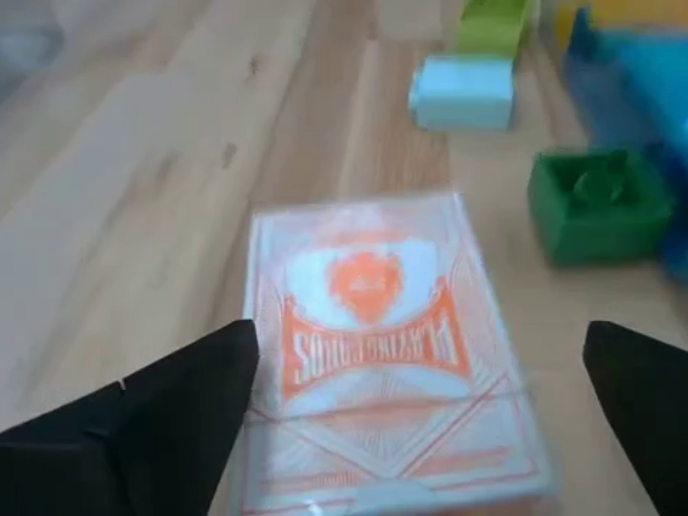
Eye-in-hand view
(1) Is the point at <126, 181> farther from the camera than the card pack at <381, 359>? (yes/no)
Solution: Yes.
